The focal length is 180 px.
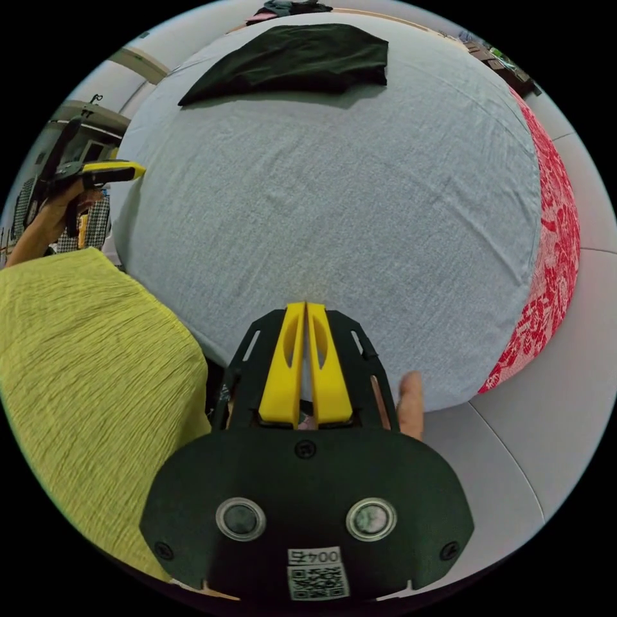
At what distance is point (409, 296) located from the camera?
0.216 m

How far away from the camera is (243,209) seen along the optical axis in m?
0.220

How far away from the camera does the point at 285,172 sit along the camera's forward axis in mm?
199

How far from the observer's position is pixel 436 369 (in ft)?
0.773

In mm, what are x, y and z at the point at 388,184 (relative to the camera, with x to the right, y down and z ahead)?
(100, -165, 183)

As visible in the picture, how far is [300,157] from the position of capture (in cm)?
19.0

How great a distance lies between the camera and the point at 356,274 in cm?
22.0

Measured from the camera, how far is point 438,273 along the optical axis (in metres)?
0.201

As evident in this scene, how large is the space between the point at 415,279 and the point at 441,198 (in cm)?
12.2

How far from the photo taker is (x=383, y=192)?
18.8cm

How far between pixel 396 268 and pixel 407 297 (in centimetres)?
4.2

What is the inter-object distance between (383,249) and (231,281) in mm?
216

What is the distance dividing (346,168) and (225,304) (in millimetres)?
260

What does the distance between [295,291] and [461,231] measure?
0.250 metres

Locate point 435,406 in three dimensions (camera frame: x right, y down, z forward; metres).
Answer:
(0.227, 0.170, 0.253)

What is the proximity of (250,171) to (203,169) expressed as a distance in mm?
98

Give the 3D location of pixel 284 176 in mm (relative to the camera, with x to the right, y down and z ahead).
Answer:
(-36, -184, 200)

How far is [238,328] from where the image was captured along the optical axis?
0.880 ft
